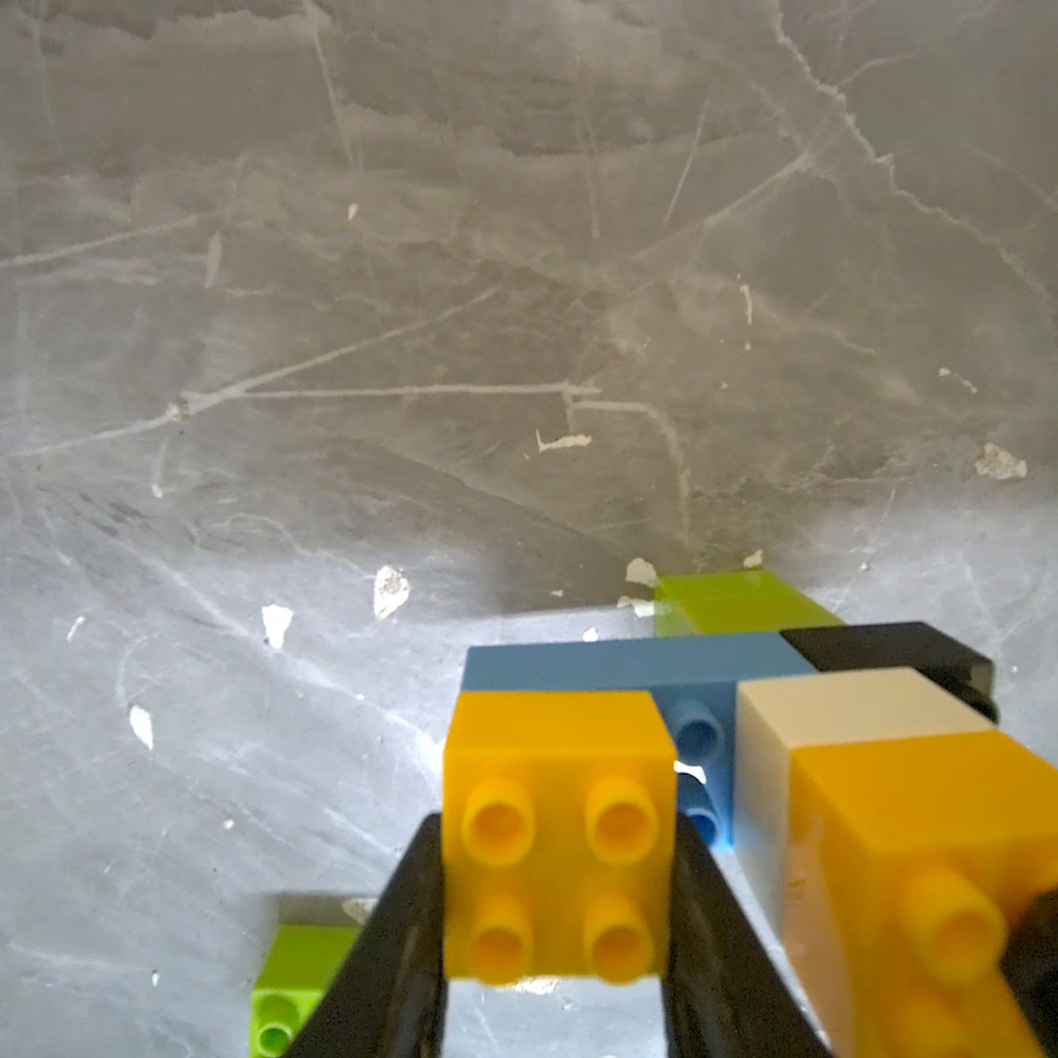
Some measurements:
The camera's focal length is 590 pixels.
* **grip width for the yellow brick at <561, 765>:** 31mm.
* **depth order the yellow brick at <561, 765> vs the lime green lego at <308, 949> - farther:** The lime green lego.
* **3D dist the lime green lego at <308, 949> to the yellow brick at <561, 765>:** 131mm.
